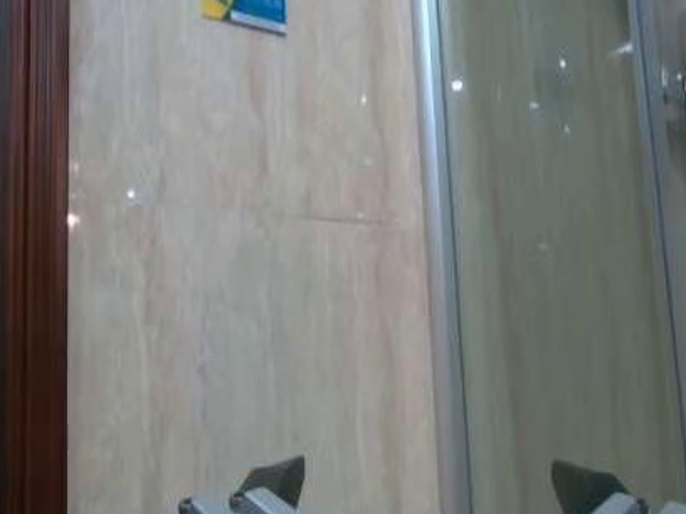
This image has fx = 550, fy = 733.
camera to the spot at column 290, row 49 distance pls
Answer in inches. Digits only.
32.7
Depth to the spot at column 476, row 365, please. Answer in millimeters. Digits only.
792
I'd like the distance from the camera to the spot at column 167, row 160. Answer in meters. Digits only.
0.734
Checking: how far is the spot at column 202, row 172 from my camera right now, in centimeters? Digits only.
74.9
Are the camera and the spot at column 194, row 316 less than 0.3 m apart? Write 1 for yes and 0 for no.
0
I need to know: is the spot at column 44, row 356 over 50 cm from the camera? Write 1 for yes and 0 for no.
1
